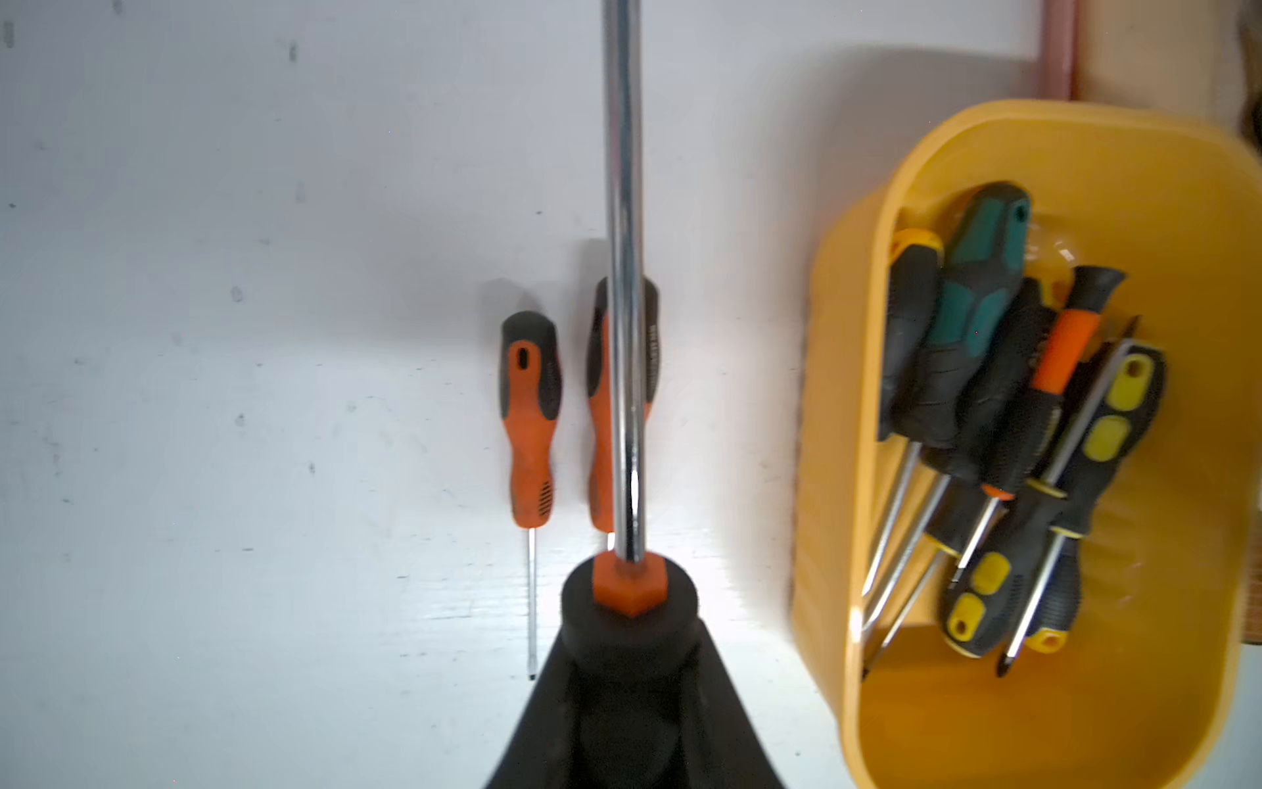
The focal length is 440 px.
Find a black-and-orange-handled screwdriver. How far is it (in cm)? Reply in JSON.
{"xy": [528, 333], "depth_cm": 16.9}
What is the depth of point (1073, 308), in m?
0.176
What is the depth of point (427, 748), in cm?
20.2
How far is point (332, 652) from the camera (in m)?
0.194
